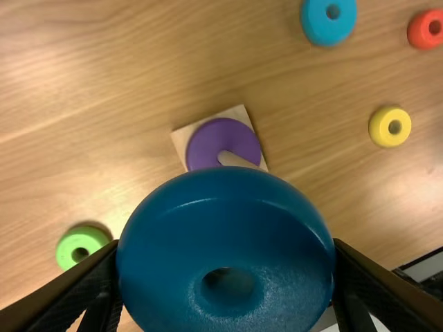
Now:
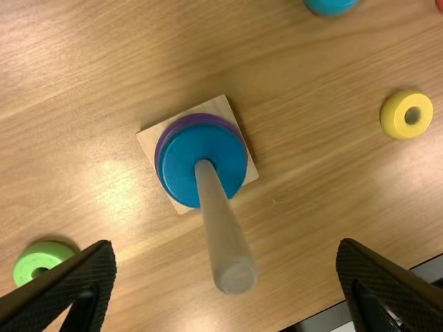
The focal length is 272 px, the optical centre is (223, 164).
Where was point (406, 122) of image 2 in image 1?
[390, 132]
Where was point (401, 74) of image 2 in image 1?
[385, 93]
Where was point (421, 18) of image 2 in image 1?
[398, 51]
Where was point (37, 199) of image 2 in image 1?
[80, 188]
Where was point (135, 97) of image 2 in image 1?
[169, 105]
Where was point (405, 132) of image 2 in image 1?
[390, 140]
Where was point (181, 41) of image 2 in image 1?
[208, 62]
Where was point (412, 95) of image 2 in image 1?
[393, 110]
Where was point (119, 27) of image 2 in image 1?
[160, 49]
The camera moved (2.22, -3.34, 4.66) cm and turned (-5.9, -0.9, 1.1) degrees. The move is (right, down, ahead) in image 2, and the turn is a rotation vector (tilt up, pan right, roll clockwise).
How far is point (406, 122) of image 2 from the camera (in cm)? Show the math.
Match in image 1: (390, 132)
Lens distortion: small
Corrected for the turn = (390, 132) rotated by (5.9, 0.9, -1.1) degrees = (398, 99)
Shift in y = 99 - 122 = -23 px
Pixels from centre = 99 - 164 = -65 px
Depth = (focal length * move down - pixels from centre * move ahead) / shift = (272 * (-3.34) - (-65) * 4.66) / (-23) = (-908.48 - (-302.9)) / (-23) = -605.58 / (-23) = 26.3 cm
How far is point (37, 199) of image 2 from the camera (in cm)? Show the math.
Match in image 1: (80, 188)
Lens distortion: small
Corrected for the turn = (80, 188) rotated by (5.9, 0.9, -1.1) degrees = (86, 163)
Shift in x = 86 - 37 = 49 px
Pixels from centre = 86 - 223 = -137 px
Depth = (focal length * move right - pixels from centre * move ahead) / shift = (272 * 2.22 - (-137) * 4.66) / 49 = (603.84 - (-638.42)) / 49 = 1242.26 / 49 = 25.4 cm
